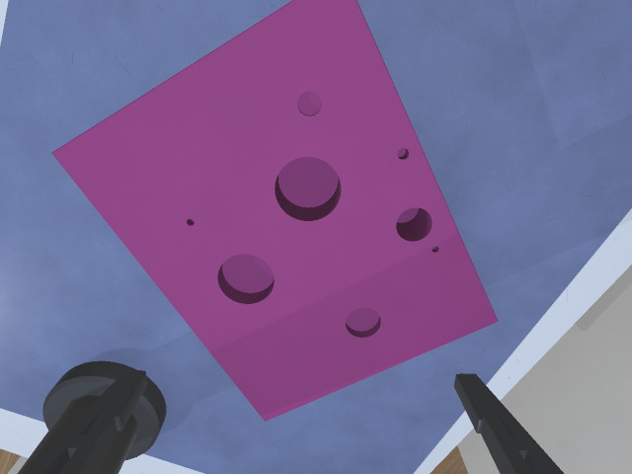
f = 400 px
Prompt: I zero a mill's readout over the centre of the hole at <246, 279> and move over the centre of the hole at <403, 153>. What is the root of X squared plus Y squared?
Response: 12 centimeters

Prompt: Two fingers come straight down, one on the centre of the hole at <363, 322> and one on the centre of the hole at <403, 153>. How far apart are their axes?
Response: 11 centimeters

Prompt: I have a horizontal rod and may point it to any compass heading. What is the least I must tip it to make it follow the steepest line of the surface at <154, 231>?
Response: 0°

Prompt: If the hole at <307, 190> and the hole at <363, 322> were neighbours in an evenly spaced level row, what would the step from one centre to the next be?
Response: 9 centimeters

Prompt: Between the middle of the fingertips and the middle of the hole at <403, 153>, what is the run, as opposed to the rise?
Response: 6 centimeters

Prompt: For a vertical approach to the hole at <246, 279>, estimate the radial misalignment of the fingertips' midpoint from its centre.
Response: 5 centimeters

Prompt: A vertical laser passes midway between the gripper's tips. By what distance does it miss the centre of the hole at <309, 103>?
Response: 6 centimeters

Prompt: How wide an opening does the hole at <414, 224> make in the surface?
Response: 2 centimeters

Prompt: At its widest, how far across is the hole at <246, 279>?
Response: 3 centimeters

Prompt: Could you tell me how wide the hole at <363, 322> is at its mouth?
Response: 2 centimeters

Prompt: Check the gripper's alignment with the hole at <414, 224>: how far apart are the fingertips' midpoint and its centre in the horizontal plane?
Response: 6 centimeters

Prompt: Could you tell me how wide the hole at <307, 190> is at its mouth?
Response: 4 centimeters

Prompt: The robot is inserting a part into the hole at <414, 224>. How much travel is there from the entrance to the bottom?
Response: 3 centimeters

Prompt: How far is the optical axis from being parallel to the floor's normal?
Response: 22°

